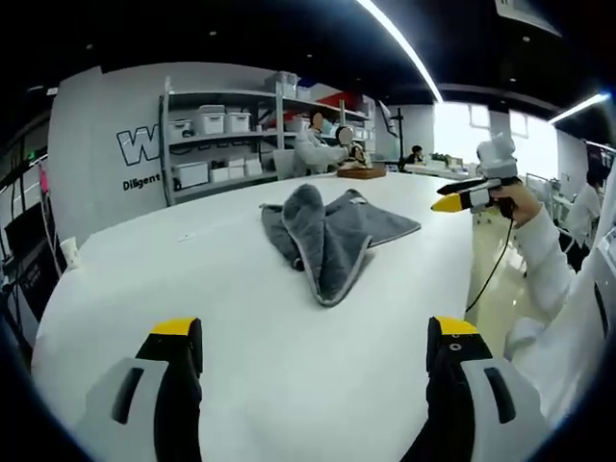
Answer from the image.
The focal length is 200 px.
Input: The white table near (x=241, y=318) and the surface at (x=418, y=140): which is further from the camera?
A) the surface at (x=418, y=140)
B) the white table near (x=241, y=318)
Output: A
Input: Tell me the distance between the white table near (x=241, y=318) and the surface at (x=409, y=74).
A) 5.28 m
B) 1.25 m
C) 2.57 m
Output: A
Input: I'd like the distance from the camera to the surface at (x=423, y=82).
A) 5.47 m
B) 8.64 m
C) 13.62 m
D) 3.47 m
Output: D
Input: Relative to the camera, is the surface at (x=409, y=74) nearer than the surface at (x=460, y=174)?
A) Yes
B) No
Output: B
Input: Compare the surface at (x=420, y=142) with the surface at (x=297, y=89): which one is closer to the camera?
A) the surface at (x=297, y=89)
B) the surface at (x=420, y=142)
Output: A
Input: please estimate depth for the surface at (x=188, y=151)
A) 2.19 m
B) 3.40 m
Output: A
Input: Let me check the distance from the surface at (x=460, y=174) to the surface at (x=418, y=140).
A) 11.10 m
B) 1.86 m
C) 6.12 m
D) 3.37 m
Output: D
